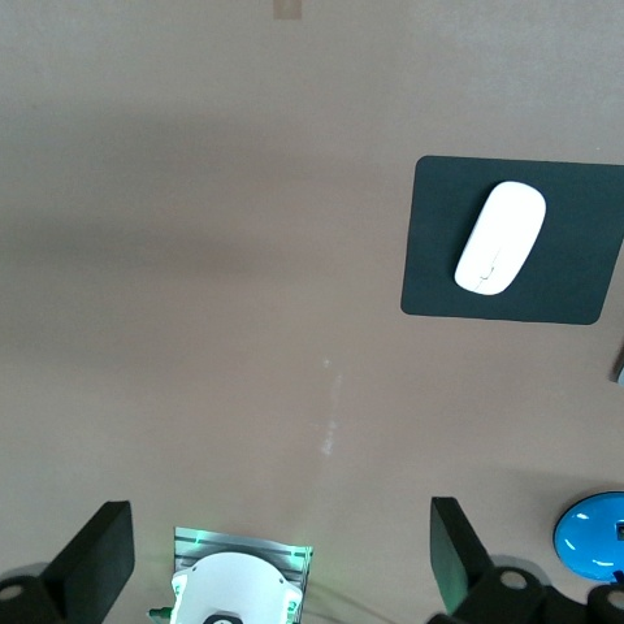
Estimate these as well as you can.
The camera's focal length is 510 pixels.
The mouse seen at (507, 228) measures 0.059 m across.
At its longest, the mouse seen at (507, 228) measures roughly 0.111 m.
